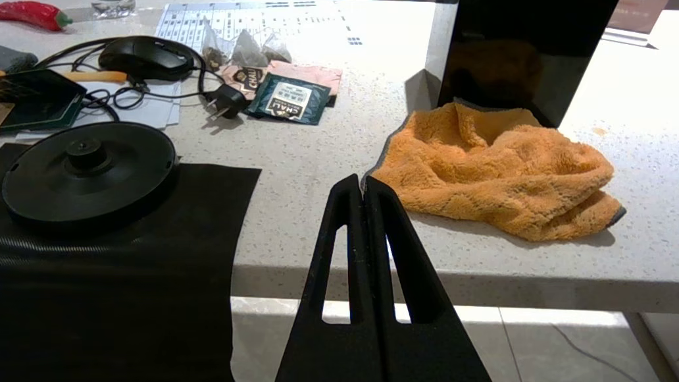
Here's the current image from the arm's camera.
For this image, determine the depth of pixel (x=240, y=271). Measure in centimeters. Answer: Approximately 30.8cm.
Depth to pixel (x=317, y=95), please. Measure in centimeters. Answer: It's roughly 48.5cm from the lens.
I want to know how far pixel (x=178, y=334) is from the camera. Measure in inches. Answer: 12.8in from the camera.
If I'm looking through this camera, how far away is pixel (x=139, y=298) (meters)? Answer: Roughly 0.310m from the viewpoint.
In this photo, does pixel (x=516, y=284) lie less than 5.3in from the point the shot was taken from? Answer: No.
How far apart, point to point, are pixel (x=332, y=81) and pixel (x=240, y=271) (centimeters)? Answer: Best guess: 29.5cm.
